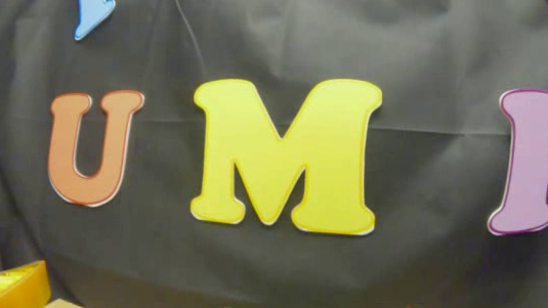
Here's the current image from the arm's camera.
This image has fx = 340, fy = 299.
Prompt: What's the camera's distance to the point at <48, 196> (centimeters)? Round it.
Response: 69 centimeters

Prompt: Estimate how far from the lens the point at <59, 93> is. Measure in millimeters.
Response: 708 millimeters

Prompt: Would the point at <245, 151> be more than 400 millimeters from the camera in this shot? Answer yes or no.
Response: Yes

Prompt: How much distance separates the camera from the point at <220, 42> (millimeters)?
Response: 644 millimeters

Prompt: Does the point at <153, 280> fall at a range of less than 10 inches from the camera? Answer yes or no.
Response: No

